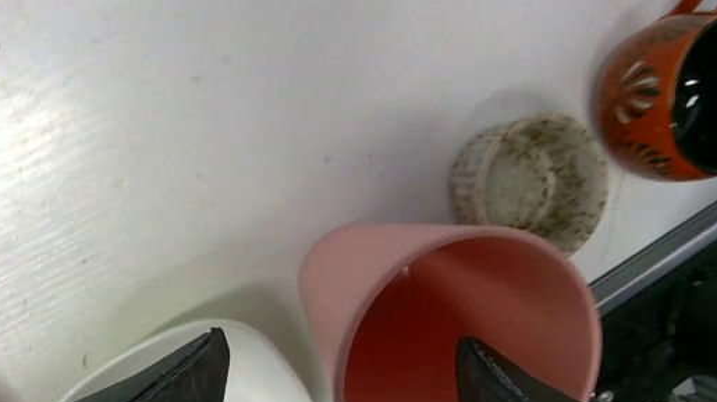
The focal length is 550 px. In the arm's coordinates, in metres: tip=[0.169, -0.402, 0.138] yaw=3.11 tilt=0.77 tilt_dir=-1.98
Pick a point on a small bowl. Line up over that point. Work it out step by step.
Small bowl: at (532, 173)
Spot straight below the gripper: (339, 345)
Offset right in the image ≈ 0.140 m
Offset up in the image ≈ 0.050 m
Image right, in the arm's axes = (cos(yaw), sin(yaw)) = (cos(3.11), sin(3.11)) = (-1.000, 0.032)
Image up, in the arm's axes = (-sin(yaw), cos(yaw)) = (-0.032, -1.000)
Move = offset right × image right + offset up × image up = 0.140 × (-1.000, 0.032) + 0.050 × (-0.032, -1.000) = (-0.142, -0.046) m
Target = tip + move = (0.169, -0.402) + (-0.142, -0.046) = (0.027, -0.448) m
Distance to move = √((-0.142)² + (-0.046)²) = 0.149 m
Lined up before the move (within 0.02 m)? 0.149 ≥ 0.02, so no
